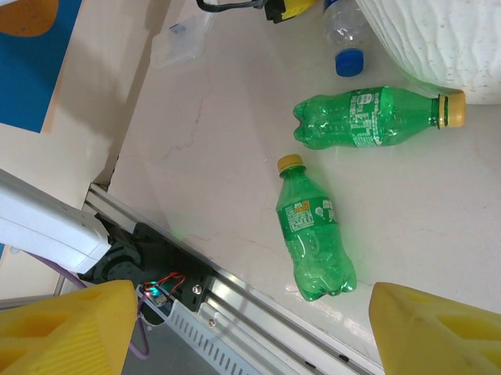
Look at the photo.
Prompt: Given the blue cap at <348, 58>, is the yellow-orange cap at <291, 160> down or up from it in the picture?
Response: down

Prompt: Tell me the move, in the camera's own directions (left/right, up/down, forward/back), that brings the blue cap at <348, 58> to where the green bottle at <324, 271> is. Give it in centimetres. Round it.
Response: left 4 cm, down 23 cm, back 4 cm

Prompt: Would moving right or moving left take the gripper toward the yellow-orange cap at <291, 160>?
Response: right

